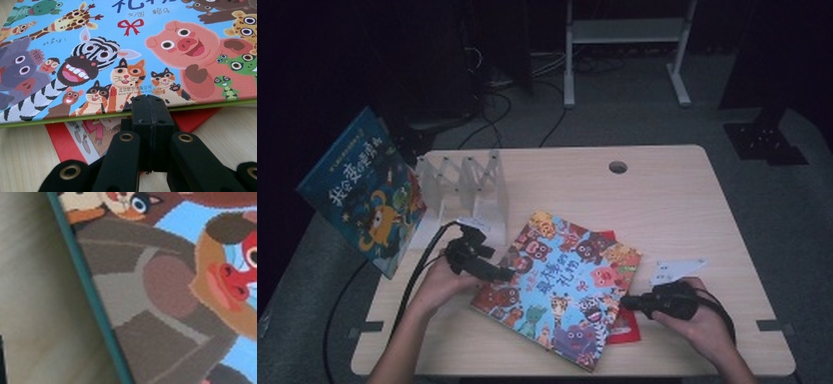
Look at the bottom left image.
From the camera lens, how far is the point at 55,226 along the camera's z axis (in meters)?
0.15

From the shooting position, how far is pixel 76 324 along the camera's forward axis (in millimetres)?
134

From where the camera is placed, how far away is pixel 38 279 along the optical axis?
0.14 meters

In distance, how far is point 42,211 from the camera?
0.15 metres

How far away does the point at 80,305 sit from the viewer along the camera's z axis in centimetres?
13.7

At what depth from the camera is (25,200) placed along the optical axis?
149mm

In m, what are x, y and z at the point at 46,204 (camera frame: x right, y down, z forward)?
(-0.028, -0.029, 0.150)

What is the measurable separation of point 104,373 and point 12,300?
1.46 inches

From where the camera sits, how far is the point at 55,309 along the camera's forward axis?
0.13 m

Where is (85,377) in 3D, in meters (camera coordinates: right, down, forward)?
(-0.013, 0.028, 0.127)

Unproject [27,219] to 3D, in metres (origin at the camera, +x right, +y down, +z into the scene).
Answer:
(-0.034, -0.023, 0.146)

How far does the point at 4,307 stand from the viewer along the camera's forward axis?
0.13 metres

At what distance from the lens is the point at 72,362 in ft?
0.42
